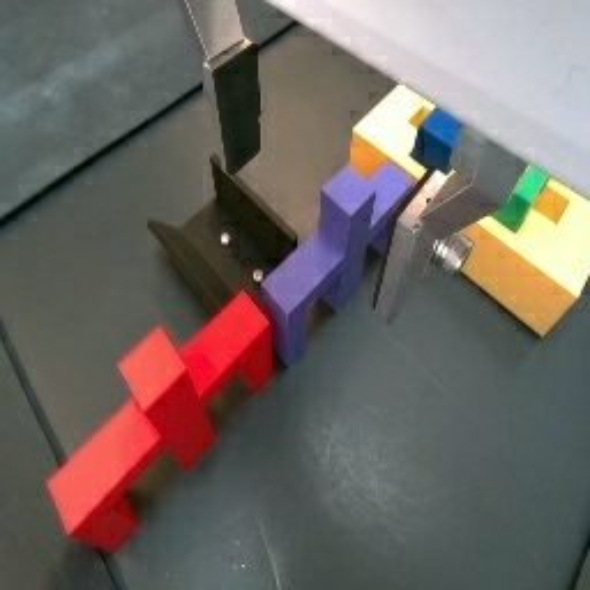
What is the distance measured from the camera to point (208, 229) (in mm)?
379

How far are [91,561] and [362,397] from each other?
0.221 m

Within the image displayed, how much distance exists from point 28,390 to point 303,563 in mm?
257

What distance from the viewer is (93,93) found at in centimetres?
42.8

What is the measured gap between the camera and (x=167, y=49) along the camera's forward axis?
18.45 inches

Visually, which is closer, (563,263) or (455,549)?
(455,549)

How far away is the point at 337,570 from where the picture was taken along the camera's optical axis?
25.4 cm

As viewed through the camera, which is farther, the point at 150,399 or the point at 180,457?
the point at 180,457

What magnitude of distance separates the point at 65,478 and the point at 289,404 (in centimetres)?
16.3

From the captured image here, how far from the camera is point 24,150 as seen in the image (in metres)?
0.396

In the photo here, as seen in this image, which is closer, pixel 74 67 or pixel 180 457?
pixel 180 457

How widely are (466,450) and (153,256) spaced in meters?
0.321

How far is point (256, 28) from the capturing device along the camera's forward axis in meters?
0.531

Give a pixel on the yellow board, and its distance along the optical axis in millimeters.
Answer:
[501, 261], 321 millimeters

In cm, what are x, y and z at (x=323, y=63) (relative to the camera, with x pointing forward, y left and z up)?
(52.3, -5.2, 25.4)

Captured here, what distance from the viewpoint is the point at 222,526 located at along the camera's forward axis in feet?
0.872

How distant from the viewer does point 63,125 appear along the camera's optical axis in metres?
0.414

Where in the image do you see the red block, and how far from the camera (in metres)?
[174,418], 0.228 metres

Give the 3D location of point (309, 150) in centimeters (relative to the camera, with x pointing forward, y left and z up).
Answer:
(44.1, -2.6, 13.2)
